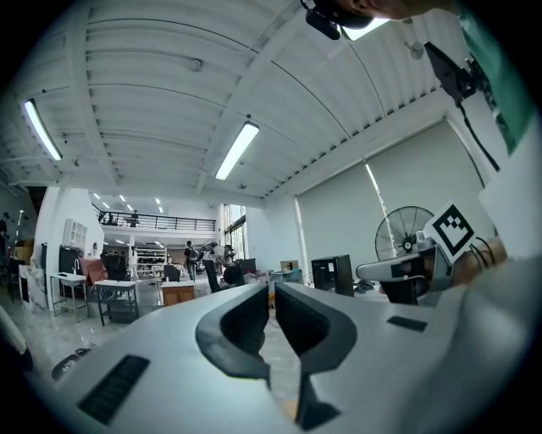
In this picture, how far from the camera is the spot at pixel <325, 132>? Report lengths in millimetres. 1783 mm
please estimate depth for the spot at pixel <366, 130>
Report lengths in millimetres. 1652 mm
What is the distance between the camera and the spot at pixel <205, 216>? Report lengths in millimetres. 5601 mm
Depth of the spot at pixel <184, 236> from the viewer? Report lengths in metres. 4.921 m
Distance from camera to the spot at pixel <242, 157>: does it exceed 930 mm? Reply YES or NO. YES
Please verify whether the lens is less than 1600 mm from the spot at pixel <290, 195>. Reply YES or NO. NO
